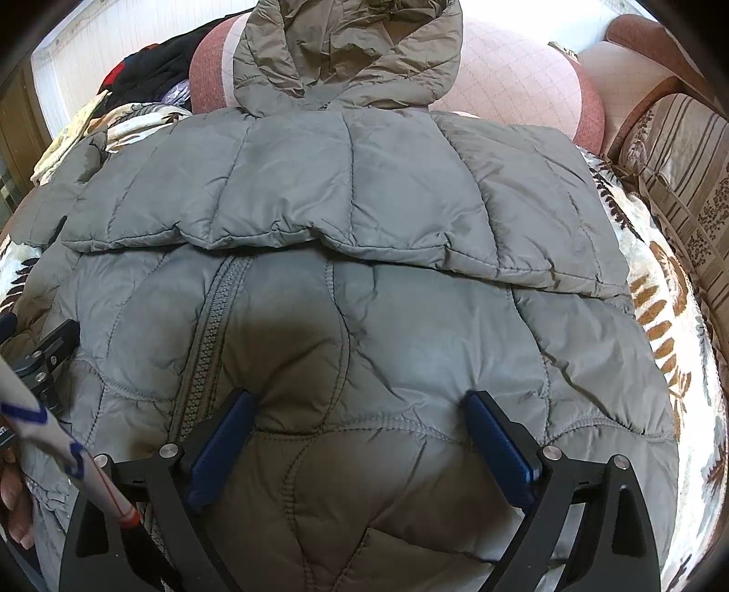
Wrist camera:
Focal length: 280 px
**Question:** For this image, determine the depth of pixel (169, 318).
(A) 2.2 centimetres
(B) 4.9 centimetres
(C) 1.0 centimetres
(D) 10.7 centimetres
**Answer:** (D)

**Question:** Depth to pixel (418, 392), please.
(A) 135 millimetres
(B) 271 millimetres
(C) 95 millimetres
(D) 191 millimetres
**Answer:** (C)

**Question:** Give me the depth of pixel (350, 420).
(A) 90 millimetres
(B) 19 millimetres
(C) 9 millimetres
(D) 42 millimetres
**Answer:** (A)

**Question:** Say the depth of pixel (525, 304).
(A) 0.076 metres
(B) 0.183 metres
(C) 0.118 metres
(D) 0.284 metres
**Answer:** (C)

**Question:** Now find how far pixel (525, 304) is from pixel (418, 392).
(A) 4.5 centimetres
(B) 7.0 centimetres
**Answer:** (B)

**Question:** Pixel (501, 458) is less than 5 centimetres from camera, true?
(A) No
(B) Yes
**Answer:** (A)

